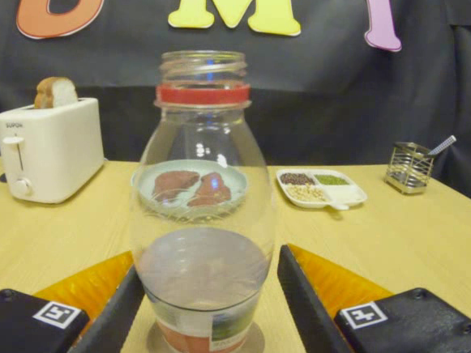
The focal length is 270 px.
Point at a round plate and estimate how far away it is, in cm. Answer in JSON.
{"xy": [176, 210], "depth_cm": 8.9}
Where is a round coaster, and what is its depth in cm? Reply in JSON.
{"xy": [255, 348], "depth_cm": 16.0}
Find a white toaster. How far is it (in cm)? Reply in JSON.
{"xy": [49, 138], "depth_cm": 32.1}
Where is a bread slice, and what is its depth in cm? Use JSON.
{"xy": [57, 91], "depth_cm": 38.2}
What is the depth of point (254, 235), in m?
0.097
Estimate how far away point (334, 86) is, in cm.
64.9
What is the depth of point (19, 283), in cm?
18.7
